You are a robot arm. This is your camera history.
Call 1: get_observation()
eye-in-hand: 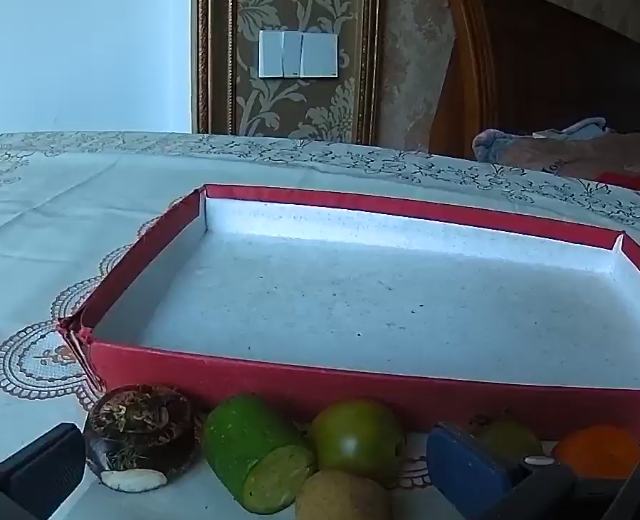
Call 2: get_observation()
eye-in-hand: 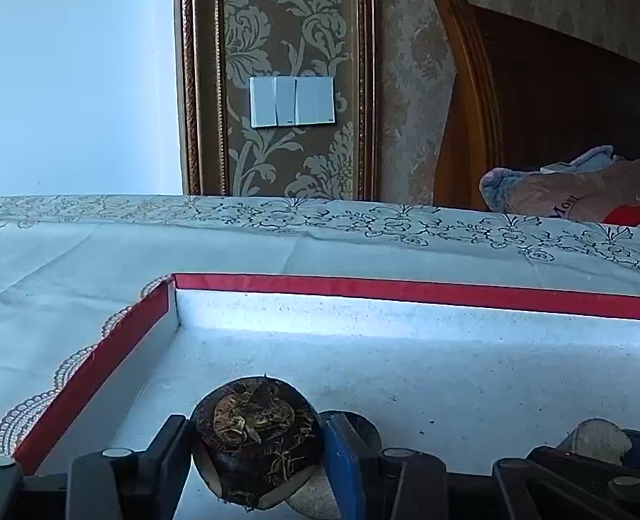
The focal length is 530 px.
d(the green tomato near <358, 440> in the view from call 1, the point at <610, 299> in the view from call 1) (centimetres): 24.9
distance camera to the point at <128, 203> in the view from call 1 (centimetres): 42.8
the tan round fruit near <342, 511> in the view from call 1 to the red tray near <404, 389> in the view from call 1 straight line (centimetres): 5.6
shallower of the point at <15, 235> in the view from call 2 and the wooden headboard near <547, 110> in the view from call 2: point at <15, 235> in the view from call 2
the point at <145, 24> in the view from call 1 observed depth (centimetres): 82.3
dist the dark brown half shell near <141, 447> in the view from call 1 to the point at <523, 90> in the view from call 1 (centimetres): 137.0
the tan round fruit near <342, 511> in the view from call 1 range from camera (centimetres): 14.6
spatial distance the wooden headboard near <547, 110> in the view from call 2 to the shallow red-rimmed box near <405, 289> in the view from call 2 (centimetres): 122.8
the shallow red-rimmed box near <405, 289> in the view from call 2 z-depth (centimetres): 30.6
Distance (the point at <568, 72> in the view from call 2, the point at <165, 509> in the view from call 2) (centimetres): 163.2
